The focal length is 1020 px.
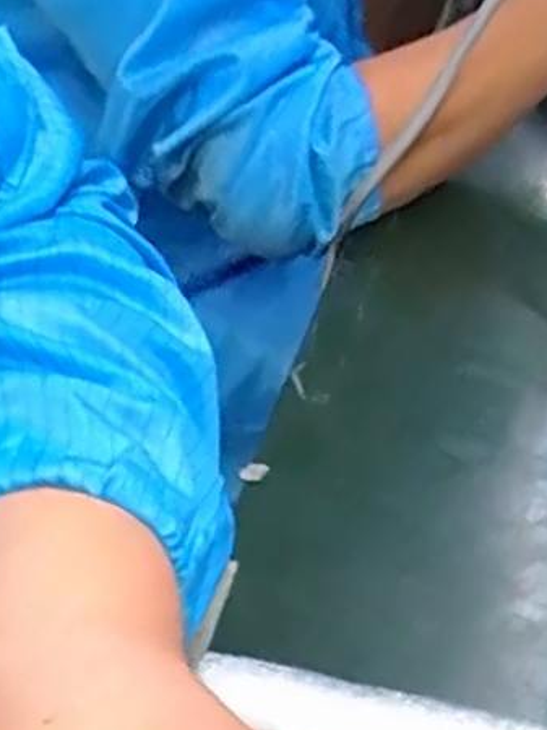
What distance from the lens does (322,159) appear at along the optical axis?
588 mm

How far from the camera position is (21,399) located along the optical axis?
248 mm

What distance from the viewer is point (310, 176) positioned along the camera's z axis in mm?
588

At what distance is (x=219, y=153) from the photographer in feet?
1.937

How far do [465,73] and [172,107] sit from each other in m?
0.221

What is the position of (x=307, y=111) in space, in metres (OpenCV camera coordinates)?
(0.020, -0.138, 0.602)

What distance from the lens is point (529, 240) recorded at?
0.661 m

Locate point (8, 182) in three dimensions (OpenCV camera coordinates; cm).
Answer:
(-8.0, -5.3, 33.2)

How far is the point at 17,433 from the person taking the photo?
242 millimetres

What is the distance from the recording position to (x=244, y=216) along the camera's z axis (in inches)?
24.47

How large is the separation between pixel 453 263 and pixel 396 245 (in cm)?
3.7

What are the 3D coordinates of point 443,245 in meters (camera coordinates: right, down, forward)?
(0.107, -0.072, 0.654)

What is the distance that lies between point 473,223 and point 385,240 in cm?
6.9

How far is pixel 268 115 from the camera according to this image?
59.7 cm

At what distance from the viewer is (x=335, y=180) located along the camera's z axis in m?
0.594
